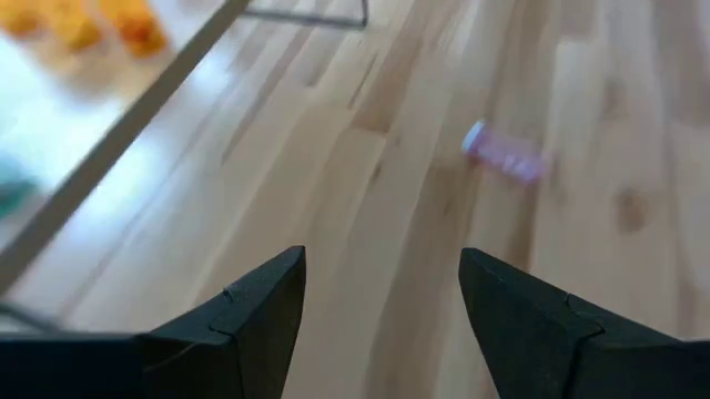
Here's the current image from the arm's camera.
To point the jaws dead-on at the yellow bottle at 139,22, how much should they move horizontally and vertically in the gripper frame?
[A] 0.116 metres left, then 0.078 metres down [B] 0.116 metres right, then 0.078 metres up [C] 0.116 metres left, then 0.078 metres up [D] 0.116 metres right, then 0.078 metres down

C

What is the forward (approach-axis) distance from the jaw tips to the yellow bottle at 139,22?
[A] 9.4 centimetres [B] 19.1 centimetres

A

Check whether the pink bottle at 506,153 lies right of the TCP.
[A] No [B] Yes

B

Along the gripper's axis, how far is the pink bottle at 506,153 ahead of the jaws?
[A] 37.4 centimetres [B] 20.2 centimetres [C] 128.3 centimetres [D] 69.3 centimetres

B

